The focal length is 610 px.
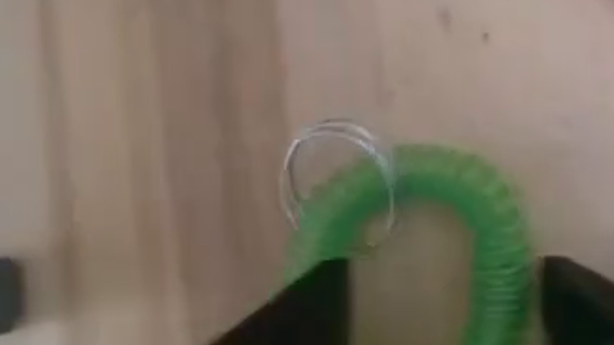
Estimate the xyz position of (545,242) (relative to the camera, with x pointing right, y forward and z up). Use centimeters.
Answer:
(3.9, 9.5, -1.1)

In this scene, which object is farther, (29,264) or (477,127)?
(29,264)

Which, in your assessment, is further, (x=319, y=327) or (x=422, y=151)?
(x=422, y=151)

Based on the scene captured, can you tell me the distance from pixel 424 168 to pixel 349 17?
0.097 ft

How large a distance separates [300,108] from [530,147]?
0.040 meters

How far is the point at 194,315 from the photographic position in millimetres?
114

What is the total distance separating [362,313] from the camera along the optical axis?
10.5 cm

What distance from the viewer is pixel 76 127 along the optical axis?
123 mm

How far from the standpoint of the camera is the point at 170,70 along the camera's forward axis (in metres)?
0.117

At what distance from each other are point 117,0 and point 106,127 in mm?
24

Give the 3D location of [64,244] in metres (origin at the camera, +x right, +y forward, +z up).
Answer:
(-0.045, 0.123, -0.014)

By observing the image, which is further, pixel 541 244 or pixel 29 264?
pixel 29 264

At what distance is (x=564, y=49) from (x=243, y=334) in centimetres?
6.6

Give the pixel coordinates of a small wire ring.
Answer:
(338, 178)

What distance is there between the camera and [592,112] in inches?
3.68

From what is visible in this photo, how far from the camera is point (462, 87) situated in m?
0.100

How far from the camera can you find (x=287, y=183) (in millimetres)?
109

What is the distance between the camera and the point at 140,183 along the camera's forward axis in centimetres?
11.8
